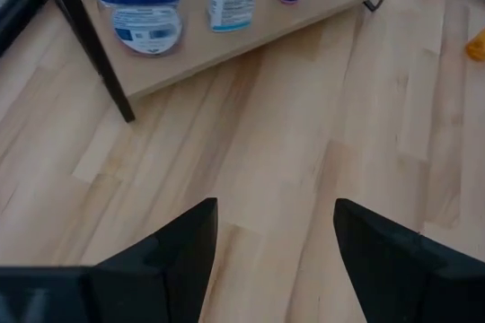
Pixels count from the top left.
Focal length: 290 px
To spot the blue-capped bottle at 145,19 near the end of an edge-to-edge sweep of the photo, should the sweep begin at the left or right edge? Right
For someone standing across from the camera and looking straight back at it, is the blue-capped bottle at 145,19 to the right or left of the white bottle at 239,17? Right
